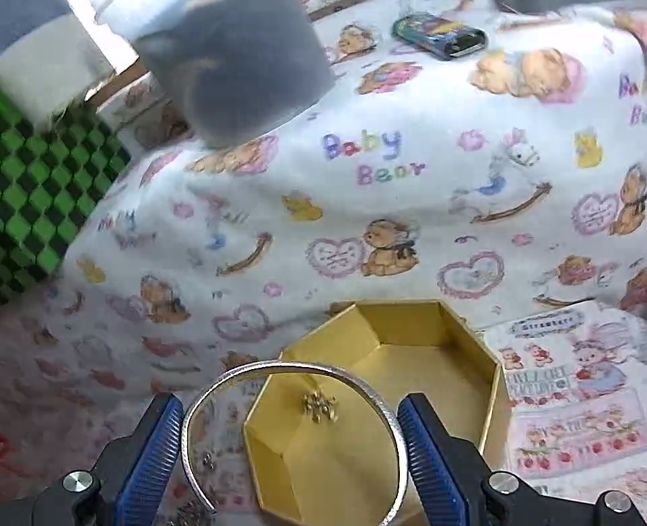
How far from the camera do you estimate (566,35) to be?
12.7cm

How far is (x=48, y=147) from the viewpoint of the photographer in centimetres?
20.8

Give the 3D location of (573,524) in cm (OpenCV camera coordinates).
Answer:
(5.5, 5.4, 6.3)

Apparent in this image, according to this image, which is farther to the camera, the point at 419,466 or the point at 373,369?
the point at 373,369

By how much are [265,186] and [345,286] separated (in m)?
0.071

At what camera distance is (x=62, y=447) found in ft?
0.959

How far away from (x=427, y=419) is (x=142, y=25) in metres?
0.184

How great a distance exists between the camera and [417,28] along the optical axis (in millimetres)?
180

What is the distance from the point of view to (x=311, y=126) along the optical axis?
163mm

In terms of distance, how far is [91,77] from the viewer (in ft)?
0.663

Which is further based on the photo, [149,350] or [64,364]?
[64,364]

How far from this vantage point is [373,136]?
15.6 centimetres

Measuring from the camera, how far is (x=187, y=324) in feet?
0.785

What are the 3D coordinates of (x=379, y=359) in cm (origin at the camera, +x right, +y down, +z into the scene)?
(3.3, 5.6, 23.6)

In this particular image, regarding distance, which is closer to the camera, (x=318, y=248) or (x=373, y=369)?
(x=318, y=248)

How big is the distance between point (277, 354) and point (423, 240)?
11.9 cm

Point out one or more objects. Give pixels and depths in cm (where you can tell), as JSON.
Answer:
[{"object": "small earring", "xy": [322, 407], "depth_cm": 22.2}, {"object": "gold octagonal box", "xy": [398, 323], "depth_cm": 22.2}, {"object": "lidded plastic tub", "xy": [224, 40], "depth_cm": 15.2}, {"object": "silver open bangle", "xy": [291, 366]}]

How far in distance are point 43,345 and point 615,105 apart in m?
0.398
